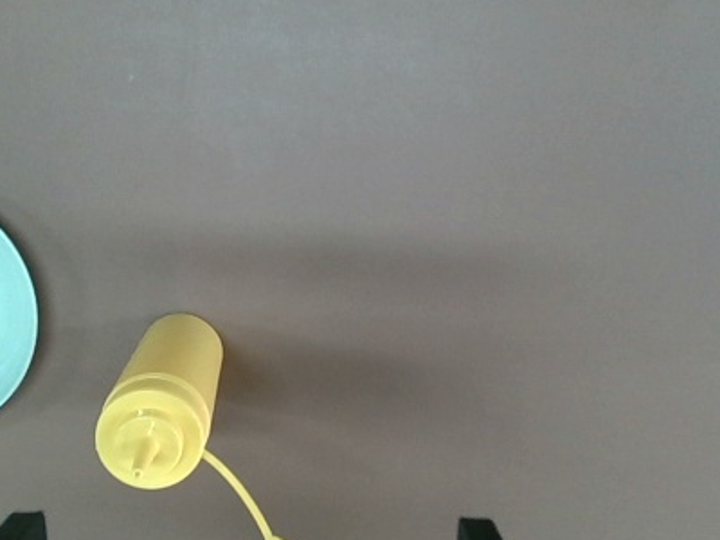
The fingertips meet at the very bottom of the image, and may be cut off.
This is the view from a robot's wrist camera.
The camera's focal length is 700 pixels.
Would lining up on the yellow bottle near [162, 400] mean heading right? Write 1 for yes and 0 for no.
0
How far forward along the gripper's pointing direction does the yellow bottle near [162, 400] sit relative to the gripper's fingertips?
Something like 217 millimeters.
